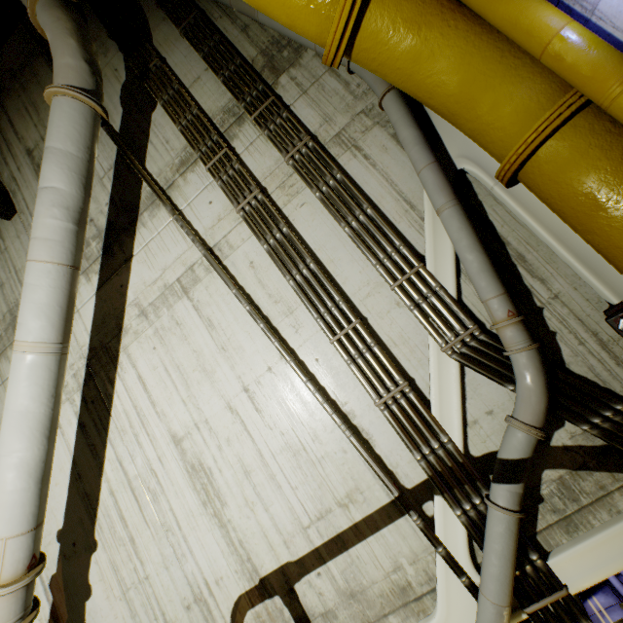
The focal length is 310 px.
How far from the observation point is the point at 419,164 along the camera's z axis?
328cm

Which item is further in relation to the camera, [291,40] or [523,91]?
[291,40]

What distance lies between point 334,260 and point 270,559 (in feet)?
12.0

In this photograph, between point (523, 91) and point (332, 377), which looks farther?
point (332, 377)

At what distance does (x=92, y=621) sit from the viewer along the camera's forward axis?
14.2 ft

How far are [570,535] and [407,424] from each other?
1.70 metres

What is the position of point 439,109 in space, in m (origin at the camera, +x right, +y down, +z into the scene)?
(1.22, -1.93, 2.98)

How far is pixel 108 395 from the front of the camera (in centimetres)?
466

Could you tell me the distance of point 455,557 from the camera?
305cm

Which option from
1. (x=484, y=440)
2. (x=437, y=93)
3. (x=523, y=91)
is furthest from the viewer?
(x=484, y=440)

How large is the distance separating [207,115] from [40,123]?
3.72m

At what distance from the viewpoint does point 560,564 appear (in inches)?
110

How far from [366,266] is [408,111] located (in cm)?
170

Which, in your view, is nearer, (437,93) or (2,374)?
(437,93)

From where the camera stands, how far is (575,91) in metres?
2.31

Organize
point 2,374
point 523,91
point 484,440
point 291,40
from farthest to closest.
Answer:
1. point 2,374
2. point 291,40
3. point 484,440
4. point 523,91

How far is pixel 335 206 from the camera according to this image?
149 inches

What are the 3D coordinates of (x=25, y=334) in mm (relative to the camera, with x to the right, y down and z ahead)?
(-3181, 255, 3469)

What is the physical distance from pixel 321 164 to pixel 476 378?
303cm

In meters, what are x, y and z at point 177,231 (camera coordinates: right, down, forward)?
(-1.97, -1.18, 4.58)

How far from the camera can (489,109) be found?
2.68 m

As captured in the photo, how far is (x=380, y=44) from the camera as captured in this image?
274 centimetres

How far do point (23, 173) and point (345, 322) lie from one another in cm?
669
